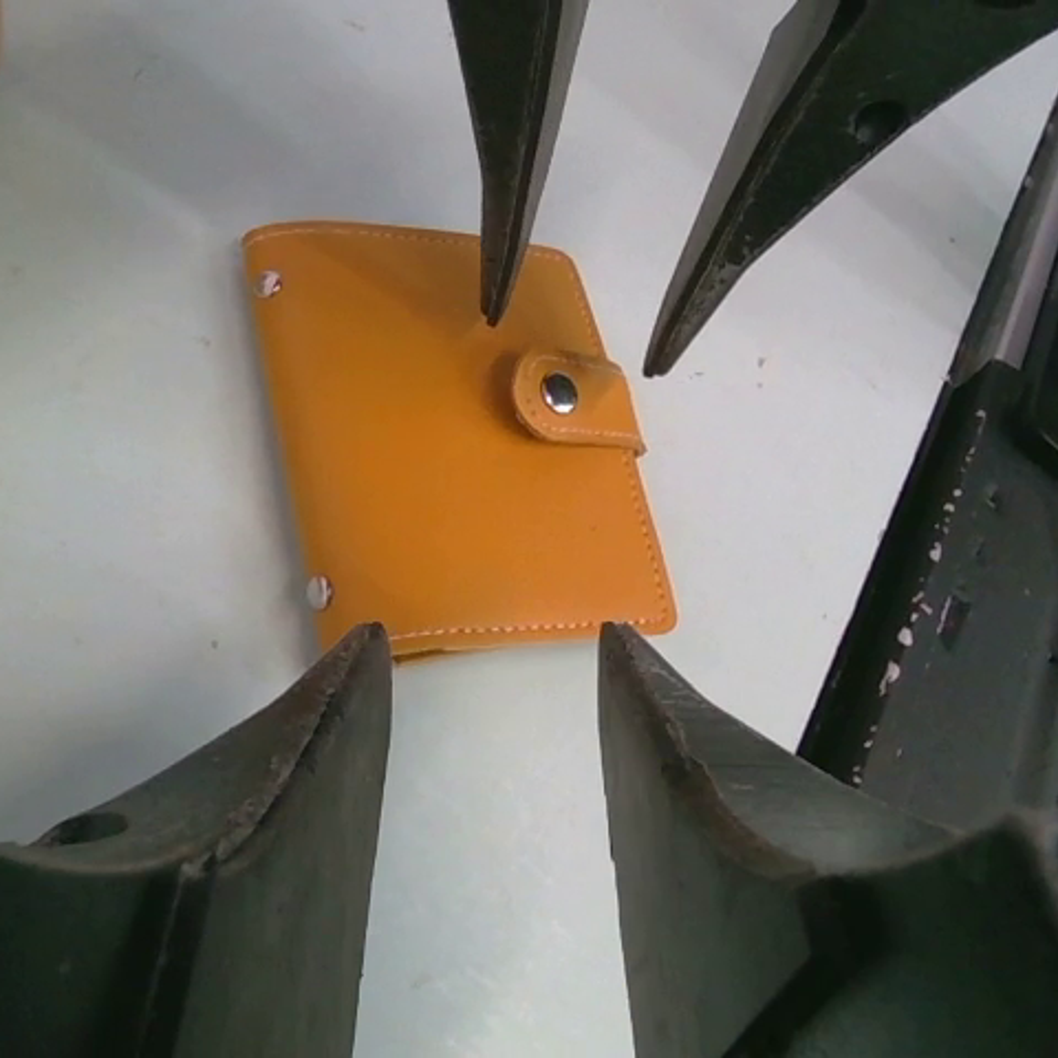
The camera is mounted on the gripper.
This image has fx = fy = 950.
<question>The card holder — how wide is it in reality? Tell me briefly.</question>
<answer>Somewhere near 8.0 cm.</answer>
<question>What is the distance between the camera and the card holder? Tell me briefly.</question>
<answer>20.0 cm.</answer>
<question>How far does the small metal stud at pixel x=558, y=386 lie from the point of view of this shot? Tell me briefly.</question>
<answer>20.9 cm from the camera.</answer>
